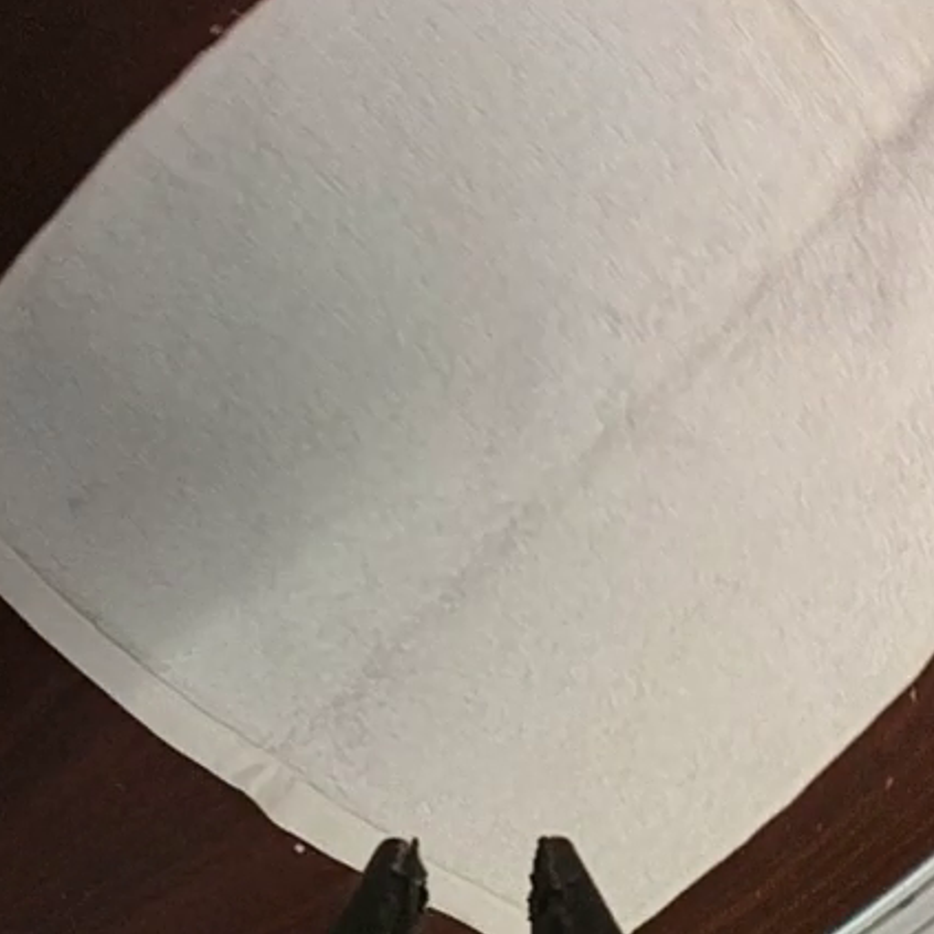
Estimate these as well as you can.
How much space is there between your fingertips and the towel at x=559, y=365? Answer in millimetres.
The distance from the fingertips to the towel is 105 mm.
